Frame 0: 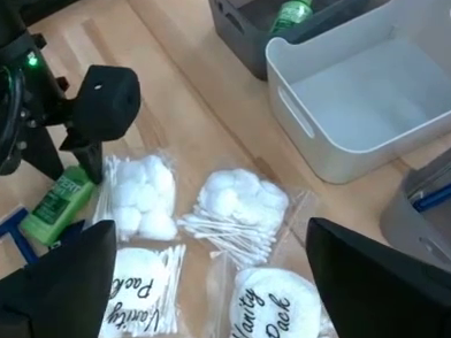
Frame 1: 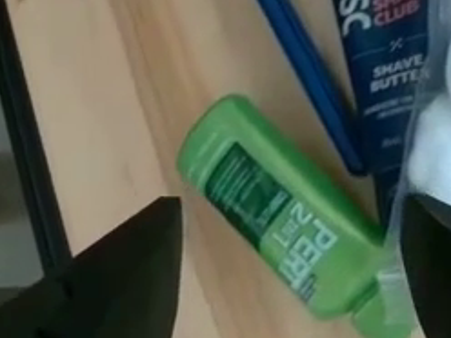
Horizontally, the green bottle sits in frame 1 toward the right.
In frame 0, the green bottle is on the left.
